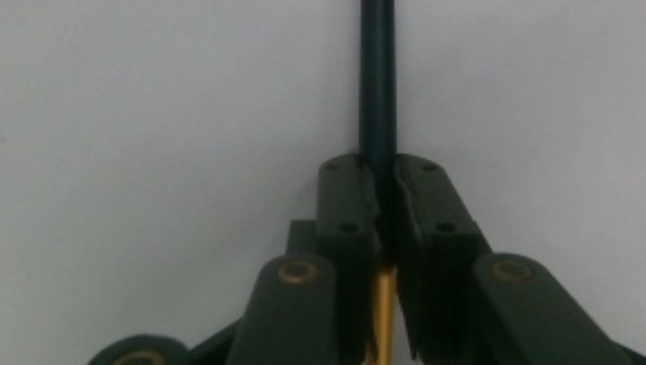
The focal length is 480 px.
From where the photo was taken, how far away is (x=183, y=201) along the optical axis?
0.112 meters

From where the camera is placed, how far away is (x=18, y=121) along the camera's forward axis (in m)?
0.106

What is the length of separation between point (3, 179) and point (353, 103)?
8.0 centimetres

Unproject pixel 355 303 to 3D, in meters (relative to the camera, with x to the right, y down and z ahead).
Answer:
(0.005, 0.019, 0.076)

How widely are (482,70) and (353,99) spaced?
0.108ft

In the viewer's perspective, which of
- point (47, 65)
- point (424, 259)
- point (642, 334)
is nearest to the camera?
point (424, 259)

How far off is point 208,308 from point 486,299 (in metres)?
0.072

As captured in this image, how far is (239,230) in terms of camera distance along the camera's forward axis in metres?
0.114

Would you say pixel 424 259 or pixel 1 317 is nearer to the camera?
pixel 424 259

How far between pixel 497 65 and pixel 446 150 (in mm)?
24

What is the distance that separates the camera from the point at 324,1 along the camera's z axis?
0.362ft

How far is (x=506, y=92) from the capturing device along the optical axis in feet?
0.384

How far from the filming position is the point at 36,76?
10.6 centimetres

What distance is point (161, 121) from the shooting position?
0.359ft

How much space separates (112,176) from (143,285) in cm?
2.6

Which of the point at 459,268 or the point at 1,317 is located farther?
the point at 1,317

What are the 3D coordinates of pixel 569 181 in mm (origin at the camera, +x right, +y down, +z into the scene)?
(62, 0, 121)

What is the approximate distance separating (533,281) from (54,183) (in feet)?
0.327

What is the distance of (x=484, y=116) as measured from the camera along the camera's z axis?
117 millimetres

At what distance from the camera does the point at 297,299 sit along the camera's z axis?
0.214 ft

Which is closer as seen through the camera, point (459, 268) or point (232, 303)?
point (459, 268)

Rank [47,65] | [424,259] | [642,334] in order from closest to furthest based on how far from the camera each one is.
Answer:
[424,259]
[47,65]
[642,334]

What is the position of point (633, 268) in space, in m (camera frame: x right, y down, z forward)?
(0.082, 0.022, 0.125)
